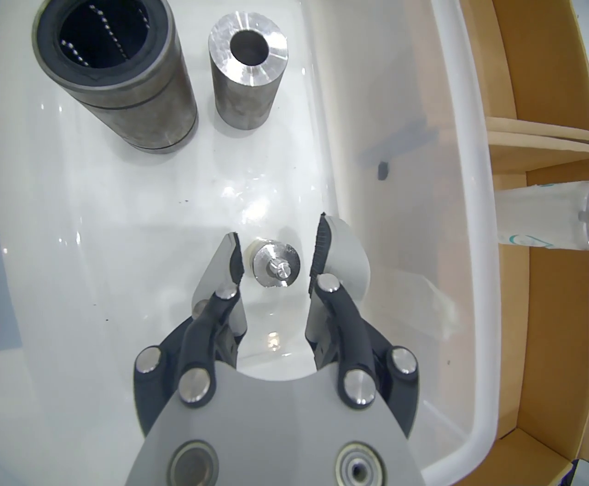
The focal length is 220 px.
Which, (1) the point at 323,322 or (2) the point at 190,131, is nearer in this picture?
(1) the point at 323,322

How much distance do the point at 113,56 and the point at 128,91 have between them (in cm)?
4.1

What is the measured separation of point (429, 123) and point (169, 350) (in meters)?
0.129

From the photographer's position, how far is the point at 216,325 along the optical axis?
0.247 feet

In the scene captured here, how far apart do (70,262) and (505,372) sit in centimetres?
41.4

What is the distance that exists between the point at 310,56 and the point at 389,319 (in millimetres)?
190

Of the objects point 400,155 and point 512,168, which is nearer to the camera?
point 400,155

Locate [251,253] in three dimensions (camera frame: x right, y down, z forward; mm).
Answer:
(-24, 13, 153)

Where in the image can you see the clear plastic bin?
(461, 183)

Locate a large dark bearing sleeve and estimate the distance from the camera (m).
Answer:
(115,78), 0.073 m

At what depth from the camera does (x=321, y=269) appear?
10.3 centimetres

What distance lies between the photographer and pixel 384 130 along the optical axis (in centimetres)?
11.0

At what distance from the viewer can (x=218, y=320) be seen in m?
0.078

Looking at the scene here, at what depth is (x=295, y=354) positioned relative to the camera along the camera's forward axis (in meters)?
0.168

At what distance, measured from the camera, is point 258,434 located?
0.049 meters

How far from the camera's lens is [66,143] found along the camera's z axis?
126mm

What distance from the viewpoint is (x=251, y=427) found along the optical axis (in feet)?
0.163

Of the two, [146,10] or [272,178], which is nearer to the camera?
[146,10]

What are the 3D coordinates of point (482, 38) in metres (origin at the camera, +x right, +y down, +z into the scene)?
(0.202, -0.199, 0.194)

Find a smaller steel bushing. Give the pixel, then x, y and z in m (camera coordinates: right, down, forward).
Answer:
[249,69], at (-0.017, -0.078, 0.101)
